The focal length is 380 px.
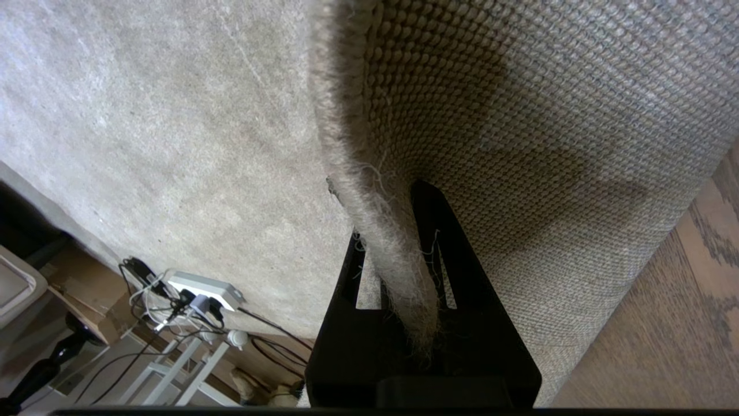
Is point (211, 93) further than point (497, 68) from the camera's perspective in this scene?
Yes

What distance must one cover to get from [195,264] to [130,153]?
302 millimetres

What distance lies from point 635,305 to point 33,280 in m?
1.264

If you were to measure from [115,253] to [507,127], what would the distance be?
1.125m

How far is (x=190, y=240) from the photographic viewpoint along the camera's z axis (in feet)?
2.237

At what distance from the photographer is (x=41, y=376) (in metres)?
1.318

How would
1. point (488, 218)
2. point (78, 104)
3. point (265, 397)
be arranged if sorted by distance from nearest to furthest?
point (488, 218), point (78, 104), point (265, 397)

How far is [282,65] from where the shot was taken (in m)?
0.299

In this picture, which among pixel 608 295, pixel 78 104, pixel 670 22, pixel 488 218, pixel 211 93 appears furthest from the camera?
pixel 78 104

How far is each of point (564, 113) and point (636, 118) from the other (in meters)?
0.030

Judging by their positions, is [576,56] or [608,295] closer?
[576,56]

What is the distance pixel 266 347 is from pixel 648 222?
1009 millimetres

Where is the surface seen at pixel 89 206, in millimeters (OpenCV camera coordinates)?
(-605, -18, 807)

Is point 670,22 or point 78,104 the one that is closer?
point 670,22

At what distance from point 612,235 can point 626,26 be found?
0.350ft

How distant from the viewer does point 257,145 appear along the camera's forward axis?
15.32 inches

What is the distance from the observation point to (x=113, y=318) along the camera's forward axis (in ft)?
3.877

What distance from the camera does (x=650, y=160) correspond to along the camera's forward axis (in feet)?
0.563

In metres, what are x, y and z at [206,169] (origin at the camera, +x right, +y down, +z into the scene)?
(-0.203, -0.057, 0.469)

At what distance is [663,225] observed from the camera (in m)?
0.200

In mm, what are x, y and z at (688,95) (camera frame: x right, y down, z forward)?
(129, -48, 150)

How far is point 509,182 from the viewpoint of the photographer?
185 mm

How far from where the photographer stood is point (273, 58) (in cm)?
29.9
